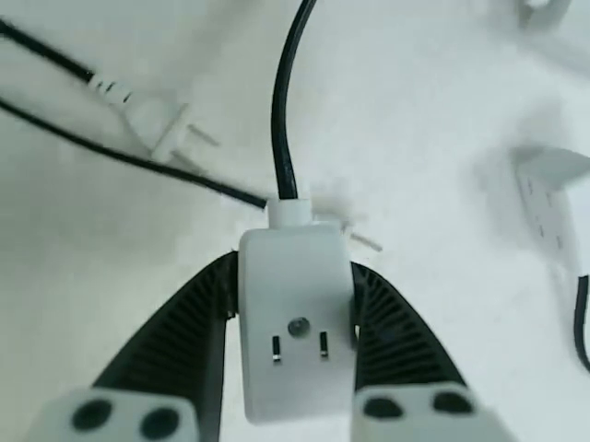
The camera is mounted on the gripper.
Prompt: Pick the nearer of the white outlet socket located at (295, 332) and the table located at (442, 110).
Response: white outlet socket

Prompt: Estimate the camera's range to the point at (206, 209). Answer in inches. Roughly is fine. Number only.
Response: 7

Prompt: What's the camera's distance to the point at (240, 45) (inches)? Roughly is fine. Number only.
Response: 6

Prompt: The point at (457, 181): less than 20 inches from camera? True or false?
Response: true

